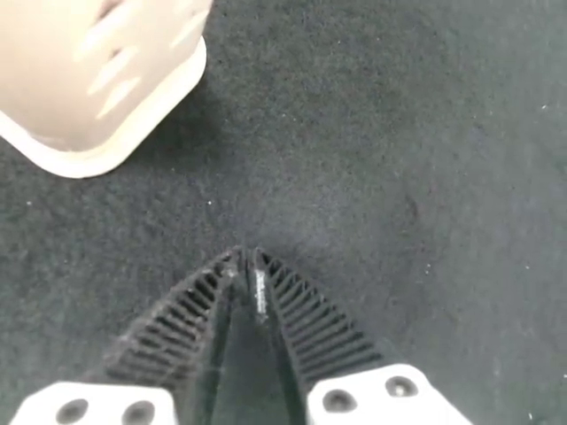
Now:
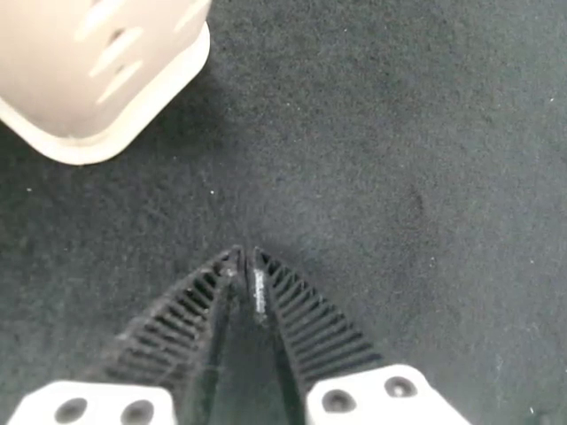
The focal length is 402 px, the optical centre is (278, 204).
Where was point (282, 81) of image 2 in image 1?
[277, 92]
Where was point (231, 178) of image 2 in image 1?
[228, 188]
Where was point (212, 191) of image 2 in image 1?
[209, 202]
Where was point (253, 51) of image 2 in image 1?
[249, 64]
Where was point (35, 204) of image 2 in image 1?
[35, 218]
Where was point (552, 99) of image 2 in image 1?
[544, 106]
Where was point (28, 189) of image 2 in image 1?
[28, 203]
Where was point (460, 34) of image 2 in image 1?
[451, 44]
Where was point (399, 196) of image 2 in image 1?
[394, 203]
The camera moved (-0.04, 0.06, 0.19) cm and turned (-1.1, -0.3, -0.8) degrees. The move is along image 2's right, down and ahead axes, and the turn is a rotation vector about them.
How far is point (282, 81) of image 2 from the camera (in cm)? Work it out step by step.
Same point in image 1: (277, 92)
Lens distortion: small
Corrected for the turn = (277, 92) rotated by (1.1, 0.3, 0.8) degrees = (281, 84)
Parallax in y = 84 - 81 = 3 px, too small to triangulate
Depth by eye ~ 15.6 cm
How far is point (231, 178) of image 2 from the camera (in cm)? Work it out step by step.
Same point in image 1: (228, 188)
Lens distortion: small
Corrected for the turn = (228, 188) rotated by (1.1, 0.3, 0.8) degrees = (230, 180)
Parallax in y = 180 - 178 = 2 px, too small to triangulate
Depth by eye ~ 14.5 cm
